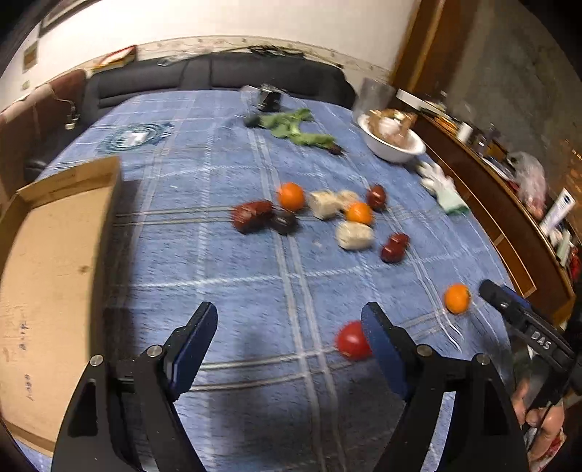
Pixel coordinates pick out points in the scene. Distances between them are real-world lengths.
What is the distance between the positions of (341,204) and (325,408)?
0.700ft

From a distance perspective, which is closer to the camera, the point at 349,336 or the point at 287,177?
the point at 349,336

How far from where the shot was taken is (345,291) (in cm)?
19.6

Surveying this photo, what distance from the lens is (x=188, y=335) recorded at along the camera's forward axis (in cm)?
7.9

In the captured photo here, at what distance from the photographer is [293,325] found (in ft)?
0.544

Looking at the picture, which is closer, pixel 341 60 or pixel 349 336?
pixel 349 336

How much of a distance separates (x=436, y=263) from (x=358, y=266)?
0.413 ft

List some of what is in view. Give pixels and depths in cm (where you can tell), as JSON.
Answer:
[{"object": "shallow cardboard box", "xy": [55, 254]}, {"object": "red tomato", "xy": [353, 341], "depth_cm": 14.0}, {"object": "dark sofa", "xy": [218, 76], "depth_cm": 95.4}]

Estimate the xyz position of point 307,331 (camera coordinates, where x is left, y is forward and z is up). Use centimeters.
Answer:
(-1.4, 16.5, -6.8)

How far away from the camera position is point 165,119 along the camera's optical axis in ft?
1.203

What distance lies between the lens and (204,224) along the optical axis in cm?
21.2

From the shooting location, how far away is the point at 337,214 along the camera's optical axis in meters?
0.261

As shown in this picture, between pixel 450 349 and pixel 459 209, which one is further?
pixel 459 209

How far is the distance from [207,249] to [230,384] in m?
0.118

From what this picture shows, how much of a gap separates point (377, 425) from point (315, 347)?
0.084 meters

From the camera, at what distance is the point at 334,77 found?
3.474 feet

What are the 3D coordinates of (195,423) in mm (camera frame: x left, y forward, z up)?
(62, 101, -117)

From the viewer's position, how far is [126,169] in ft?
0.796
